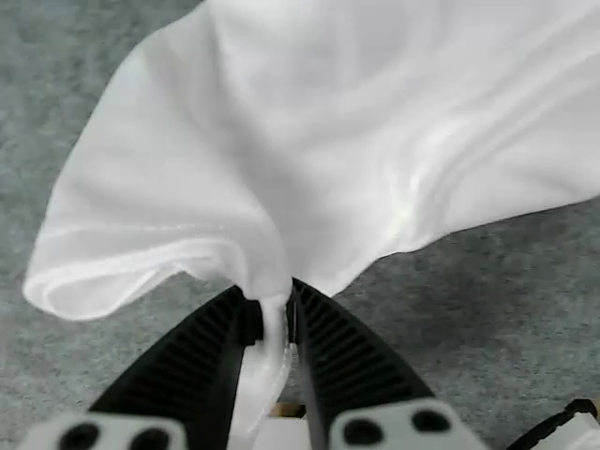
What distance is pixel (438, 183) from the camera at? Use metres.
0.183 m
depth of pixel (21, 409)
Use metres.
0.283 m
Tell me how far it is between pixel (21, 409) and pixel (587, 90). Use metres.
0.363 m
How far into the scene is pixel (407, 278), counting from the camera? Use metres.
0.244 m
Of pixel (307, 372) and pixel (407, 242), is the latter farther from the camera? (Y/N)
Y
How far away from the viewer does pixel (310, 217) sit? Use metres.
0.192 m
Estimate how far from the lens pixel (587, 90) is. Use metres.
0.167 m
